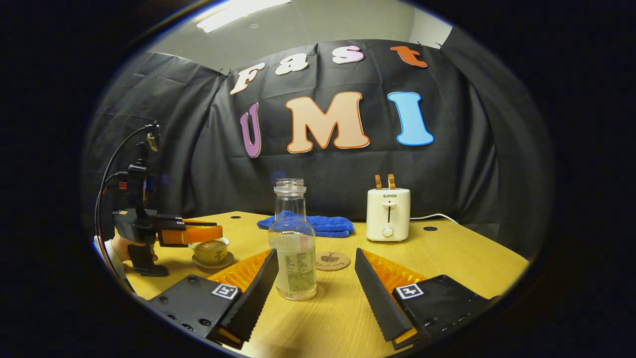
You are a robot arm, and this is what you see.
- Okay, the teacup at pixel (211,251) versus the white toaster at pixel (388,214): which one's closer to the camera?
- The teacup
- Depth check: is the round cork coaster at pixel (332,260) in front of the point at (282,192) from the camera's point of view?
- No
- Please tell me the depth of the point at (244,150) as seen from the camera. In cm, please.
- Approximately 86.5 centimetres
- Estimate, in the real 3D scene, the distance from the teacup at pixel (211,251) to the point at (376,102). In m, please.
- Approximately 0.798 metres
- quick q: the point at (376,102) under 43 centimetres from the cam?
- No
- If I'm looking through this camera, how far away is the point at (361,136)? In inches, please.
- Approximately 24.4 inches
